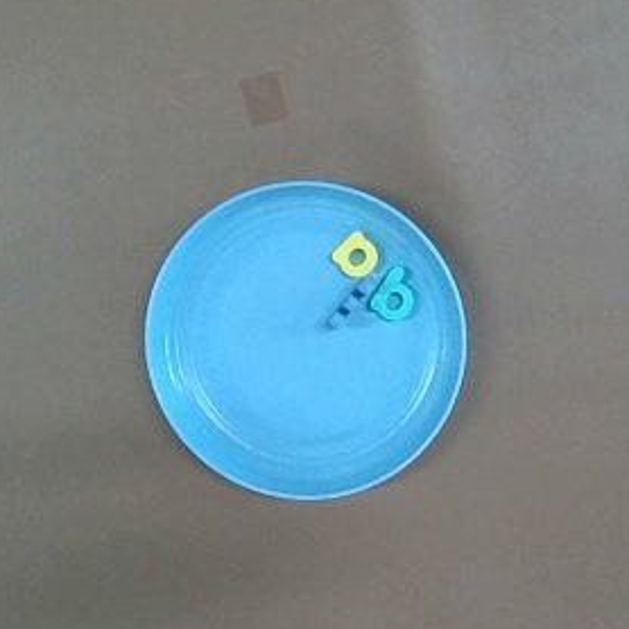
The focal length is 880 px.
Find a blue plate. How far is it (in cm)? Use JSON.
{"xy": [304, 408], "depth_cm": 56.4}
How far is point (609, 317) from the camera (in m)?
0.56
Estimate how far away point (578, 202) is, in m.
0.55
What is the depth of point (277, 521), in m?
0.58
